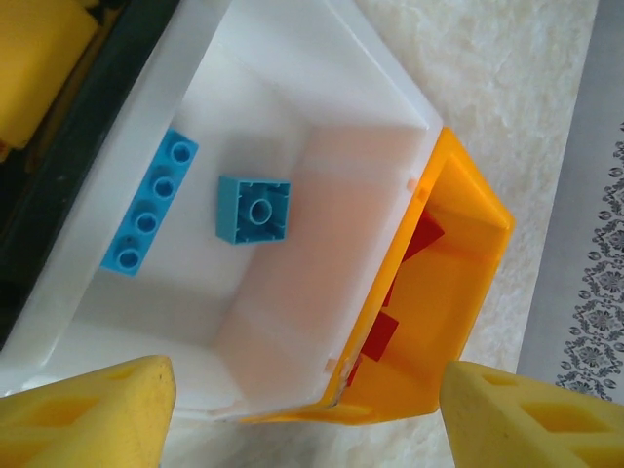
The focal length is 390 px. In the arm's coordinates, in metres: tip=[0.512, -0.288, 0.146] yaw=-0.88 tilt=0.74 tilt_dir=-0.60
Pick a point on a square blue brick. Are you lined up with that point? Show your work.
Square blue brick: at (253, 210)
Going straight down, the gripper lands at: (141, 258)
Offset right in the image ≈ 0.051 m
Offset up in the image ≈ 0.020 m
Image right, in the arm's axes = (cos(yaw), sin(yaw)) = (cos(-0.88), sin(-0.88)) = (0.637, -0.771)
Image up, in the arm's axes = (-sin(yaw), cos(yaw)) = (0.771, 0.637)
Move = offset right * image right + offset up * image up = 0.051 * (0.637, -0.771) + 0.020 * (0.771, 0.637) = (0.048, -0.027) m
Target = tip + move = (0.512, -0.288) + (0.048, -0.027) = (0.560, -0.315) m
Length of the move = sqrt(0.048^2 + (-0.027)^2) = 0.055 m
Lined up (within 0.02 m)? 0.055 >= 0.02, so no
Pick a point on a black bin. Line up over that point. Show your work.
Black bin: at (73, 147)
Going straight down, the gripper lands at: (141, 258)
Offset right in the image ≈ -0.036 m
Offset up in the image ≈ 0.054 m
Image right, in the arm's axes = (cos(yaw), sin(yaw)) = (cos(-0.88), sin(-0.88)) = (0.637, -0.771)
Image up, in the arm's axes = (-sin(yaw), cos(yaw)) = (0.771, 0.637)
Move = offset right * image right + offset up * image up = -0.036 * (0.637, -0.771) + 0.054 * (0.771, 0.637) = (0.019, 0.062) m
Target = tip + move = (0.512, -0.288) + (0.019, 0.062) = (0.531, -0.226) m
Length of the move = sqrt(0.019^2 + 0.062^2) = 0.065 m
Lined up to begin with (within 0.02 m)? 0.065 >= 0.02, so no
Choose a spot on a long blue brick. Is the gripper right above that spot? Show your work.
Long blue brick: at (151, 205)
Going straight down, the gripper lands at: (141, 258)
Offset right in the image ≈ -0.001 m
Offset up in the image ≈ 0.029 m
Image right, in the arm's axes = (cos(yaw), sin(yaw)) = (cos(-0.88), sin(-0.88)) = (0.637, -0.771)
Image up, in the arm's axes = (-sin(yaw), cos(yaw)) = (0.771, 0.637)
Move = offset right * image right + offset up * image up = -0.001 * (0.637, -0.771) + 0.029 * (0.771, 0.637) = (0.022, 0.019) m
Target = tip + move = (0.512, -0.288) + (0.022, 0.019) = (0.534, -0.269) m
Length of the move = sqrt(0.022^2 + 0.019^2) = 0.029 m
Lined up (within 0.02 m)? 0.029 >= 0.02, so no
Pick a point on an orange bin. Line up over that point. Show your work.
Orange bin: at (468, 292)
Going straight down, the gripper lands at: (141, 258)
Offset right in the image ≈ 0.184 m
Offset up in the image ≈ -0.046 m
Image right, in the arm's axes = (cos(yaw), sin(yaw)) = (cos(-0.88), sin(-0.88)) = (0.637, -0.771)
Image up, in the arm's axes = (-sin(yaw), cos(yaw)) = (0.771, 0.637)
Move = offset right * image right + offset up * image up = 0.184 * (0.637, -0.771) + (-0.046) * (0.771, 0.637) = (0.082, -0.171) m
Target = tip + move = (0.512, -0.288) + (0.082, -0.171) = (0.594, -0.459) m
Length of the move = sqrt(0.082^2 + (-0.171)^2) = 0.190 m
Lined up to begin with (within 0.02 m)? 0.190 >= 0.02, so no
